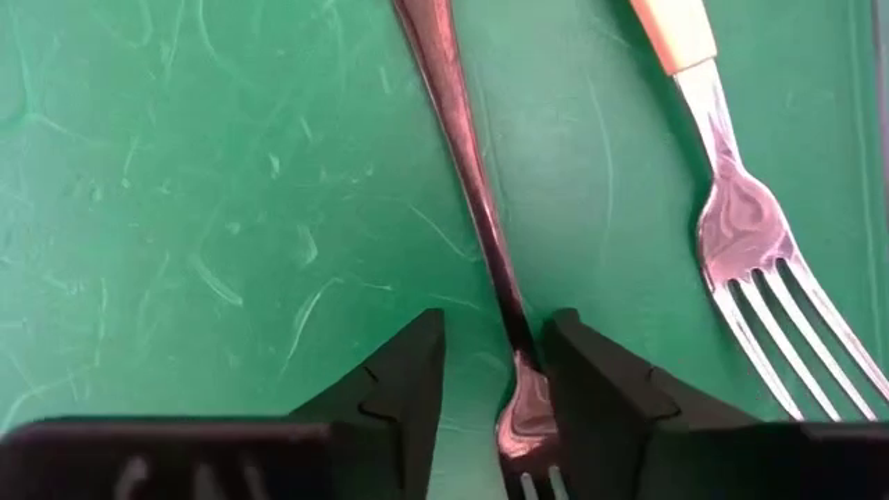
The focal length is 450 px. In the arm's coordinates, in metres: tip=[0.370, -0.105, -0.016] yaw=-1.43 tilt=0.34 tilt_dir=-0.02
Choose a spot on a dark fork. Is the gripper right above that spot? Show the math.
Dark fork: pixel (478, 209)
Where the gripper would land: (494, 328)
Error right in the picture: about -0.005 m
Error up in the picture: about 0.027 m
Picture right, in the arm's axes = (cos(yaw), sin(yaw)) = (cos(-1.43), sin(-1.43)) = (0.140, -0.990)
Picture up, in the arm's axes = (-sin(yaw), cos(yaw)) = (0.990, 0.140)
Move = error right * picture right + error up * picture up = -0.005 * (0.140, -0.990) + 0.027 * (0.990, 0.140) = (0.026, 0.009) m
Goal = tip + move = (0.370, -0.105) + (0.026, 0.009) = (0.396, -0.096) m
Length of the move = sqrt(0.026^2 + 0.009^2) = 0.028 m
Lined up (within 0.02 m)? 0.028 >= 0.02, so no
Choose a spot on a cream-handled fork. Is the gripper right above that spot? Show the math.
Cream-handled fork: pixel (723, 181)
Where the gripper would land: (494, 328)
Error right in the picture: about 0.045 m
Error up in the picture: about 0.034 m
Picture right, in the arm's axes = (cos(yaw), sin(yaw)) = (cos(-1.43), sin(-1.43)) = (0.140, -0.990)
Picture up, in the arm's axes = (-sin(yaw), cos(yaw)) = (0.990, 0.140)
Move = error right * picture right + error up * picture up = 0.045 * (0.140, -0.990) + 0.034 * (0.990, 0.140) = (0.040, -0.040) m
Goal = tip + move = (0.370, -0.105) + (0.040, -0.040) = (0.410, -0.145) m
Length of the move = sqrt(0.040^2 + (-0.040)^2) = 0.057 m
Lined up (within 0.02 m)? 0.057 >= 0.02, so no
